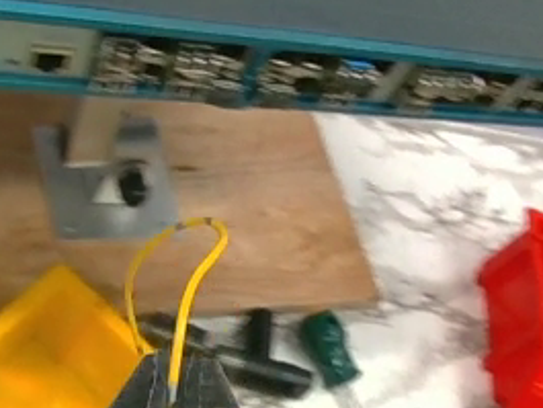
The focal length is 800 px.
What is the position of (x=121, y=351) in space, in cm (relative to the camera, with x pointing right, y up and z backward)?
(-8.9, -8.8, -46.9)

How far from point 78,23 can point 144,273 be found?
32.6 centimetres

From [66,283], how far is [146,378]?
354 mm

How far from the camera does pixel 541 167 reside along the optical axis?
0.907 m

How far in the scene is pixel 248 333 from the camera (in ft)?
1.924

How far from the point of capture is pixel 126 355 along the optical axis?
469 mm

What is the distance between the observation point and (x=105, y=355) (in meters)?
0.481

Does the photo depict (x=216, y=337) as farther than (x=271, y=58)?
Yes

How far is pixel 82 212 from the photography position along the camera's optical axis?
573mm

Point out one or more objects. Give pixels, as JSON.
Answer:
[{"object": "yellow cable", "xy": [136, 263]}]

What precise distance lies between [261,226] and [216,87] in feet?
1.133

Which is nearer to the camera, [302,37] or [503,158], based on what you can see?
[302,37]

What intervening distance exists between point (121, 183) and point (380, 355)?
0.831ft

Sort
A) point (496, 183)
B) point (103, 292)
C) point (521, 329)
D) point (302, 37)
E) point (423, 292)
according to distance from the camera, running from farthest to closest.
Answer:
point (496, 183), point (423, 292), point (521, 329), point (103, 292), point (302, 37)

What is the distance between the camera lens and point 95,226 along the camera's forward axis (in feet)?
1.874

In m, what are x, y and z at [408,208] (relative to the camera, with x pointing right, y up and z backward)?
(0.128, -0.005, -0.767)

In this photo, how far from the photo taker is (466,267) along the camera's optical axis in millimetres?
757

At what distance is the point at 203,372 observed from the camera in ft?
0.419
